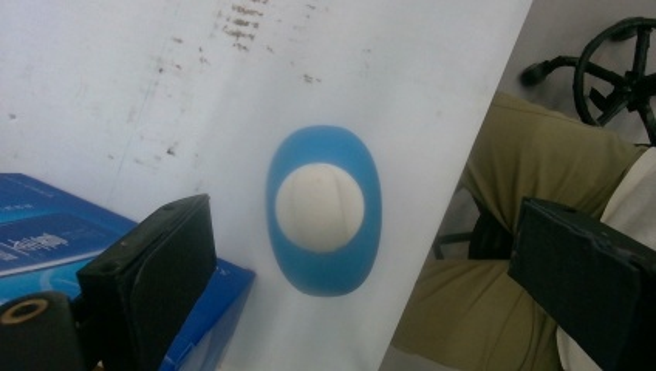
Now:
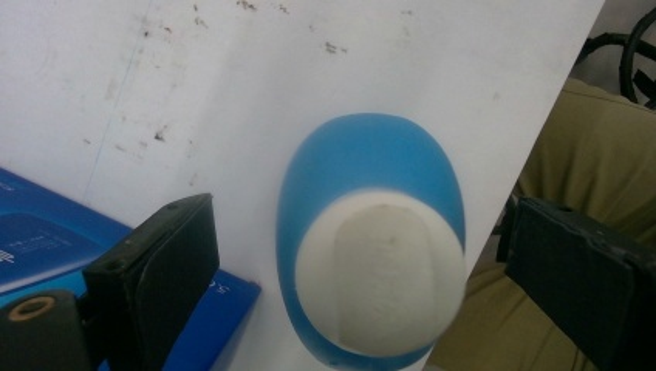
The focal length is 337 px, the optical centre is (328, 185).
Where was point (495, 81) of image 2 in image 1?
[437, 101]
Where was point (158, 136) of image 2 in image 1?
[170, 151]
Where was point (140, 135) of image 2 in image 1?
[154, 150]
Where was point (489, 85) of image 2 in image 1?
[433, 105]
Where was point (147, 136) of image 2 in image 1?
[161, 151]
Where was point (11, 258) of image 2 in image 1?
[66, 243]
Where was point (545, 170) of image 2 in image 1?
[497, 175]
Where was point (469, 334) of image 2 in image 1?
[440, 321]
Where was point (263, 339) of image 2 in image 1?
[258, 318]
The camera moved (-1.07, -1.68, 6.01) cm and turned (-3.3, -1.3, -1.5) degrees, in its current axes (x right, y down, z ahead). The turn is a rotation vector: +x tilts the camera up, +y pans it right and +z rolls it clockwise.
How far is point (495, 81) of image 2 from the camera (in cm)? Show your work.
Match in image 1: (437, 101)
Lens distortion: small
With the camera's turn undone = (437, 101) rotated by (3.3, 1.3, 1.5) degrees = (450, 82)
Disparity in x = 450 - 495 = -45 px
Pixels from centre = 450 - 328 = 122 px
Depth = (focal length * move right - pixels from centre * move ahead) / disparity = (337 * (-1.07) - 122 * 6.01) / (-45) = (-360.59 - 733.22) / (-45) = -1093.81 / (-45) = 24.3 cm
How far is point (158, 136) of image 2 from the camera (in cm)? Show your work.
Match in image 1: (170, 151)
Lens distortion: small
With the camera's turn undone = (170, 151) rotated by (3.3, 1.3, 1.5) degrees = (179, 128)
Disparity in x = 179 - 158 = 21 px
Pixels from centre = 179 - 328 = -149 px
Depth = (focal length * move right - pixels from centre * move ahead) / disparity = (337 * (-1.07) - (-149) * 6.01) / 21 = (-360.59 - (-895.49)) / 21 = 534.9 / 21 = 25.5 cm
